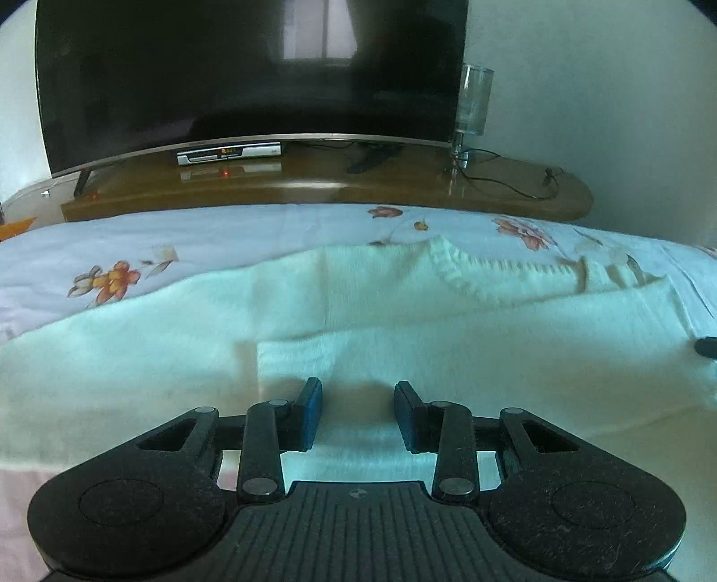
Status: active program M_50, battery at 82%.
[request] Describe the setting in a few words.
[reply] Indoors, on a floral sheet
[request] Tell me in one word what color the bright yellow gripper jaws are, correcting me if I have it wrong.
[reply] Black
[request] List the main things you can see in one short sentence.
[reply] I can see a pale garment, a floral sheet, a television, a wooden stand, a set-top box and a clear glass cylinder.
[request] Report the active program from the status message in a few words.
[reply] Active program M_50
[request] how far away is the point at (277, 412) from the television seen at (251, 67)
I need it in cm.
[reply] 75.5
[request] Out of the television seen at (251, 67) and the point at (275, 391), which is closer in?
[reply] point at (275, 391)
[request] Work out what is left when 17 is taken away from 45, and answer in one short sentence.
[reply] Taking 17 away from 45 leaves 28.
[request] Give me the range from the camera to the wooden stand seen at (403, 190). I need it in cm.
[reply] 62.6
